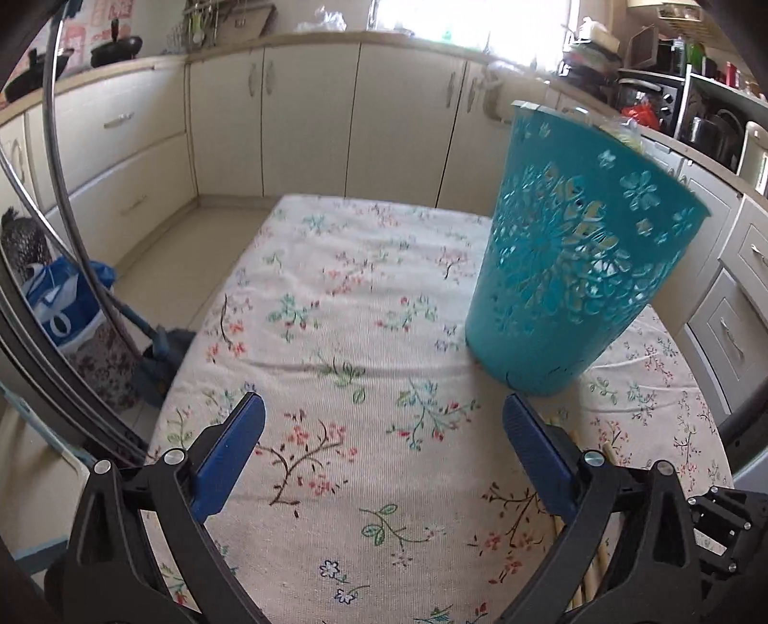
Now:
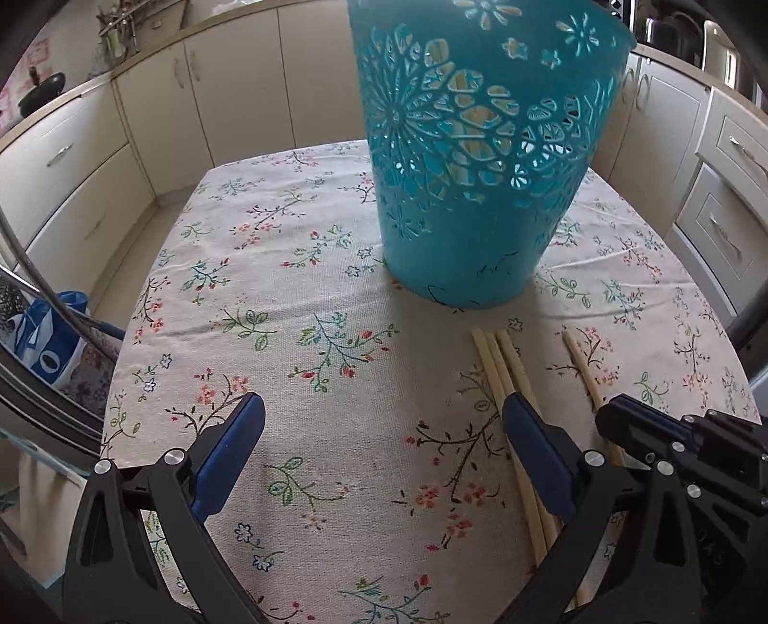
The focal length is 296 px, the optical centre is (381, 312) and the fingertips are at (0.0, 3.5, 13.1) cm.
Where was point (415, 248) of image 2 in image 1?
[509, 342]
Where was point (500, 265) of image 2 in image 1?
[568, 368]
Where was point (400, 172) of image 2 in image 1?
[525, 284]
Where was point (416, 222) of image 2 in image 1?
[521, 324]
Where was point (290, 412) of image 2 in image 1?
[386, 465]
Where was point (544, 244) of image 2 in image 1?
[599, 355]
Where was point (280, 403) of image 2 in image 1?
[377, 456]
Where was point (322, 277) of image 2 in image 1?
[415, 345]
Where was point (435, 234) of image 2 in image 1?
[532, 336]
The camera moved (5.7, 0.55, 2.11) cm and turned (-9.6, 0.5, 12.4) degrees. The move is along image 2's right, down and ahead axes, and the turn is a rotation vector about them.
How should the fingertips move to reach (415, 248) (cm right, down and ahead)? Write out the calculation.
Same point in image 1: (509, 342)
Lens distortion: too large to triangulate
Depth ≈ 14.2 cm
Right of the camera = (x − centre x) × depth ÷ focal length = (415 − 381) × 14.2 ÷ 296 = 1.6 cm
Down from the camera = (y − centre y) × depth ÷ focal length = (248 − 312) × 14.2 ÷ 296 = -3.1 cm
Offset = (right, down, depth) − fingertips = (1.6, -3.1, 14.2) − (0.0, 3.5, 13.1) = (1.6, -6.6, 1.1) cm
Is that point where the fingertips would close? no
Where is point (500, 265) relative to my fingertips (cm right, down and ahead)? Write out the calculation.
Same point in image 1: (568, 368)
Lens distortion: too large to triangulate
Depth ≈ 13.2 cm
Right of the camera ≈ 5.7 cm
Down from the camera ≈ -2.2 cm
Offset = (right, down, depth) − fingertips = (5.7, -2.2, 13.2) − (0.0, 3.5, 13.1) = (5.7, -5.7, 0.1) cm
Is that point where the fingertips would close? no
